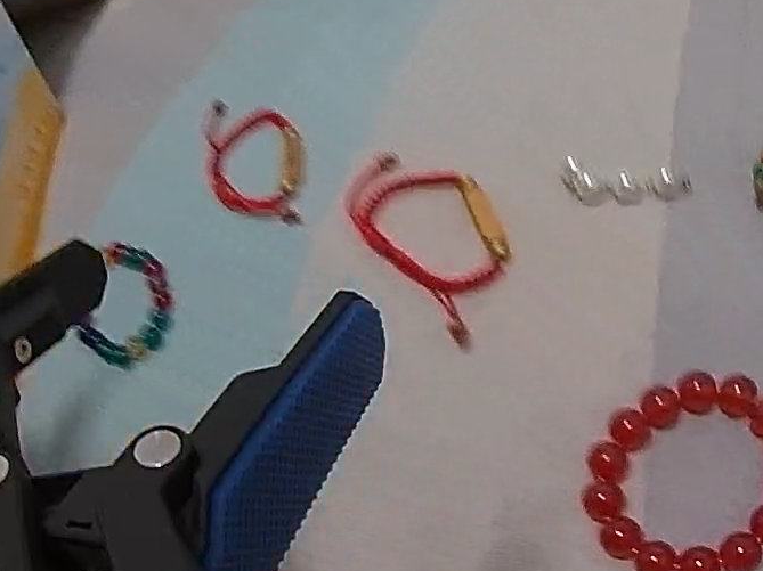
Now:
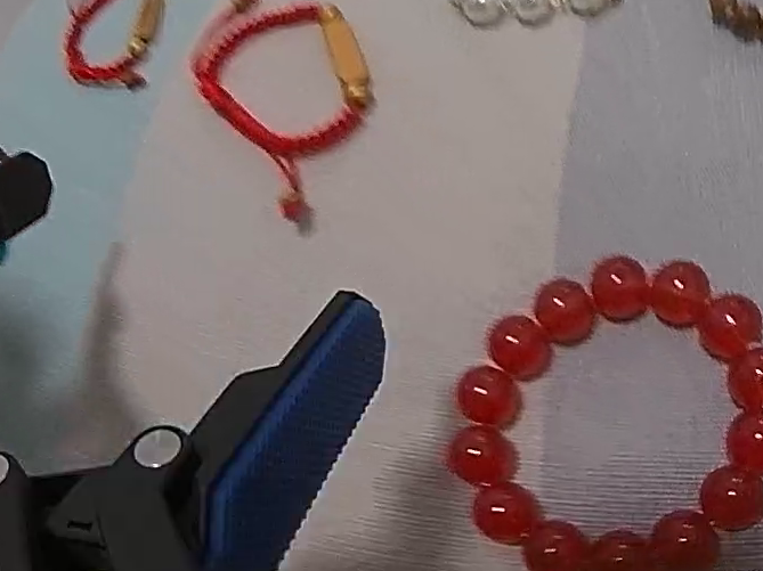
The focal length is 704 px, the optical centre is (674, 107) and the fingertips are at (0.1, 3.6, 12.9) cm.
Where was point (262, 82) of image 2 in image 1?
[414, 231]
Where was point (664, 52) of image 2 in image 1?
[722, 228]
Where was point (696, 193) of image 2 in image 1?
[747, 328]
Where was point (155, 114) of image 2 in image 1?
[313, 245]
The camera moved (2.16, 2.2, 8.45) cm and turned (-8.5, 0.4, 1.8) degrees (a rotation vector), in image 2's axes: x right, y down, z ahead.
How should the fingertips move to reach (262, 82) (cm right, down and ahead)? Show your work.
Match in image 1: (414, 231)
Lens distortion: too large to triangulate
Estimated depth ≈ 19.8 cm
Right of the camera ≈ -13.2 cm
Down from the camera ≈ -0.8 cm
From the fingertips = (right, down, depth) - fingertips = (-13.2, -0.8, 19.8) - (0.1, 3.6, 12.9) = (-13.3, -4.4, 6.9) cm
Between the fingers? no
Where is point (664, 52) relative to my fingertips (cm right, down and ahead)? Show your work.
Match in image 1: (722, 228)
Lens distortion: small
With the camera's turn undone = (722, 228) rotated by (8.5, -0.4, -1.8) degrees = (719, 121)
Parallax in y = 121 - 52 = 69 px
Pixels from centre = 121 - 107 = 14 px
Depth = (focal length · move down - pixels from centre · move ahead) / parallax = (704 · 2.2 - 14 · 8.45) / 69 = (1548.8 - 118.3) / 69 = 1430.5 / 69 = 20.7 cm
Right of the camera = (x - centre x) · depth / focal length = (664 - 674) · 20.7 / 704 = -0.3 cm
Down from the camera = (y - centre y) · depth / focal length = (52 - 107) · 20.7 / 704 = -1.6 cm
From the fingertips = (right, down, depth) - fingertips = (-0.3, -1.6, 20.7) - (0.1, 3.6, 12.9) = (-0.4, -5.2, 7.8) cm
Between the fingers? no
